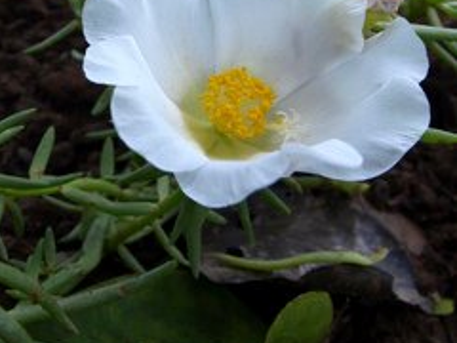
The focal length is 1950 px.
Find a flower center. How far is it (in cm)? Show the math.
Pixel: (238, 103)
Edges: (212, 75), (261, 132)
Size in the image = sqrt((261 - 212)^2 + (132 - 75)^2) = 75 px
Physical size ≈ 1.0 cm
Distance = focal length * physical size / size in the image = 1950 * 1.0 / 75 = 26.0 cm
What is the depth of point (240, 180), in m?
0.237
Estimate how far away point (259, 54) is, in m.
0.273
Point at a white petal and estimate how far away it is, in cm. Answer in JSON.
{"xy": [155, 8], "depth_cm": 26.7}
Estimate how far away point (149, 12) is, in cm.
26.5
